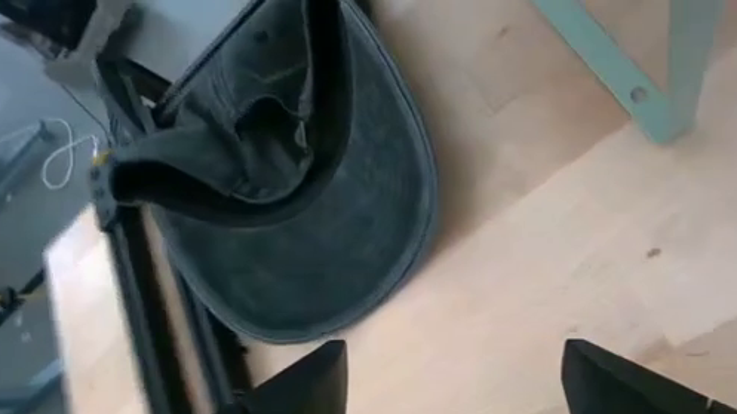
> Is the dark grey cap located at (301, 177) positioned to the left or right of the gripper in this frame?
Left, no doubt.
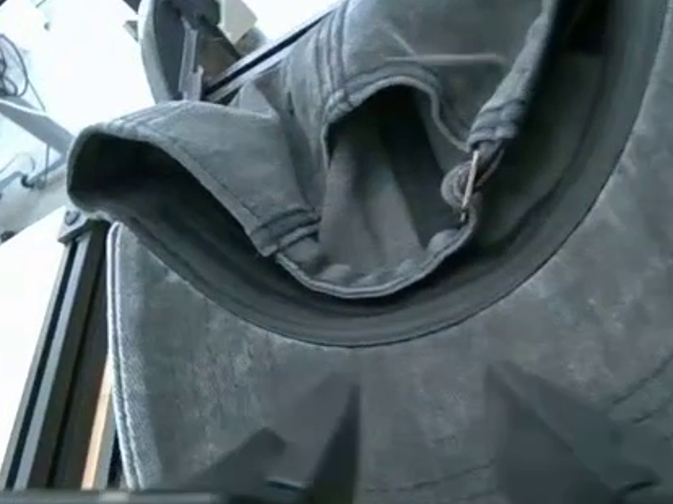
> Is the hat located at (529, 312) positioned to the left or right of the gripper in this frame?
Right, no doubt.
